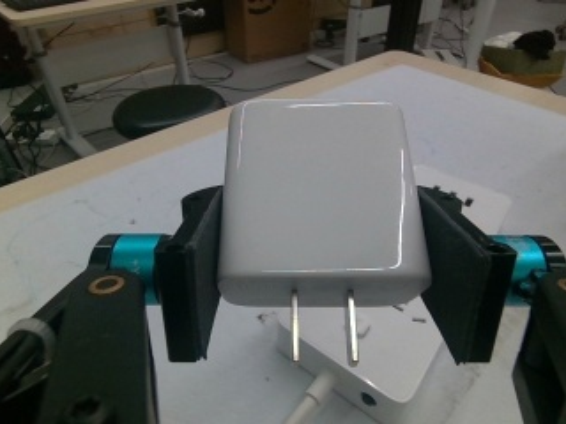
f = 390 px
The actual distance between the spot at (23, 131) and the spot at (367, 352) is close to 2.000 m.
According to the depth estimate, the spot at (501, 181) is 0.386 m from the camera.
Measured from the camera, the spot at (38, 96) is 1.947 m away.
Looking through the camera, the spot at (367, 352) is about 0.211 m away.
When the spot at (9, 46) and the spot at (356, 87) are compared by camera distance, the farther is the spot at (9, 46).
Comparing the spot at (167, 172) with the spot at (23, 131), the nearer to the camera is the spot at (167, 172).
